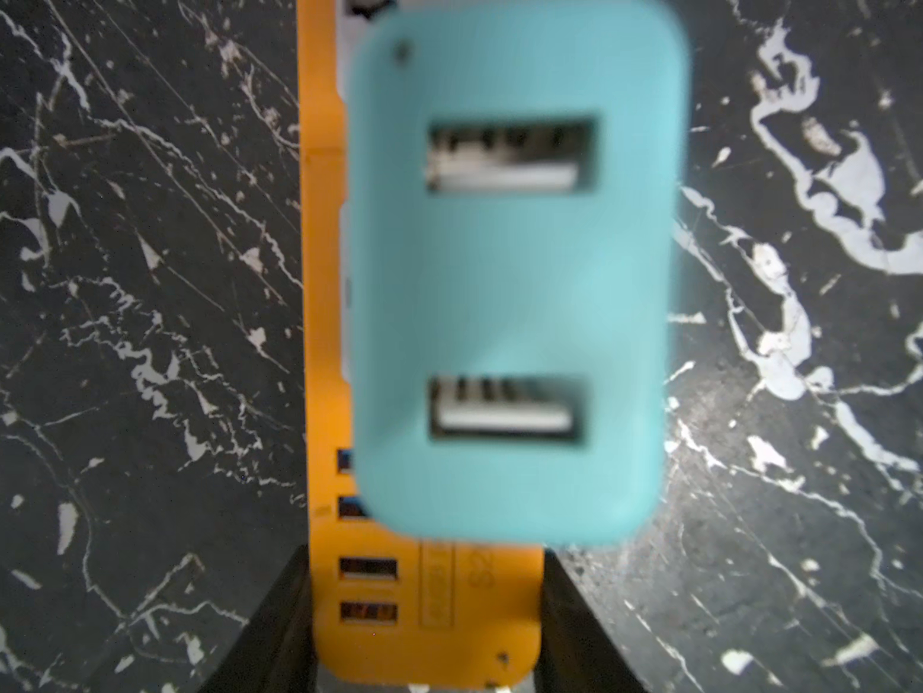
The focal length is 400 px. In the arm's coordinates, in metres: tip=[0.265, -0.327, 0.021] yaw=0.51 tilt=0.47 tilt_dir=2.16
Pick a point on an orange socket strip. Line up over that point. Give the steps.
Orange socket strip: pixel (427, 611)
Spot straight below the gripper: (430, 574)
Error right in the picture ≈ 0.001 m
Error up in the picture ≈ 0.003 m
Picture right, in the arm's axes = (cos(yaw), sin(yaw)) = (cos(0.51), sin(0.51)) = (0.873, 0.488)
Picture up, in the arm's axes = (-sin(yaw), cos(yaw)) = (-0.488, 0.873)
Move = error right × picture right + error up × picture up = 0.001 × (0.873, 0.488) + 0.003 × (-0.488, 0.873) = (-0.001, 0.003) m
Goal = tip + move = (0.265, -0.327) + (-0.001, 0.003) = (0.264, -0.324) m
Length of the move = √((-0.001)² + 0.003²) = 0.003 m
Lined up before moving (within 0.02 m)? 0.003 < 0.02, so yes
